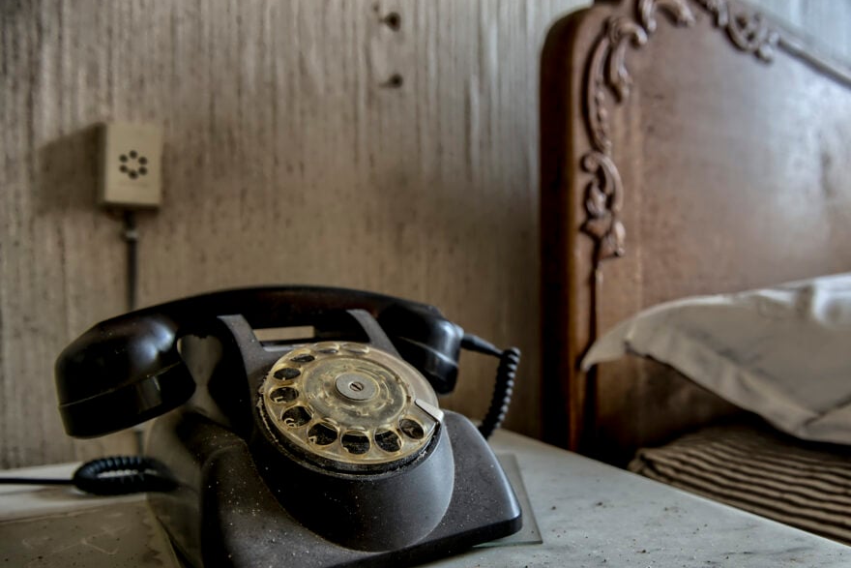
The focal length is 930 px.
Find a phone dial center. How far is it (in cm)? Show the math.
Position in the image: (349, 406)
Edge pixels: (260, 391), (441, 420)
Size in pixels = √((441 − 260)² + (420 − 391)²) = 183 px
True size ≈ 9.5 cm
Depth = focal length × true size ÷ size in pixels = 930 × 9.5 ÷ 183 = 48.3 cm
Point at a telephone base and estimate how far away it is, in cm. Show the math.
Position in the image: (279, 542)
Edge pixels: (158, 516), (520, 519)
Size in pixels = √((520 − 158)² + (519 − 516)²) = 362 px
True size ≈ 17.2 cm
Depth = focal length × true size ÷ size in pixels = 930 × 17.2 ÷ 362 = 44.2 cm
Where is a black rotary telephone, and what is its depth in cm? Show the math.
Position in the image: (297, 433)
Edge pixels: (55, 377), (511, 489)
Size in pixels = √((511 − 55)² + (489 − 377)²) = 470 px
True size ≈ 24.4 cm
Depth = focal length × true size ÷ size in pixels = 930 × 24.4 ÷ 470 = 48.3 cm
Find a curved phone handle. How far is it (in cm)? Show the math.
Position in the image: (162, 380)
Edge pixels: (55, 374), (459, 327)
Size in pixels = √((459 − 55)² + (374 − 327)²) = 407 px
True size ≈ 22.7 cm
Depth = focal length × true size ÷ size in pixels = 930 × 22.7 ÷ 407 = 51.9 cm
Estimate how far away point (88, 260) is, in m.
0.68
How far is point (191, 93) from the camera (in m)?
0.71
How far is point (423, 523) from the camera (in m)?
0.45
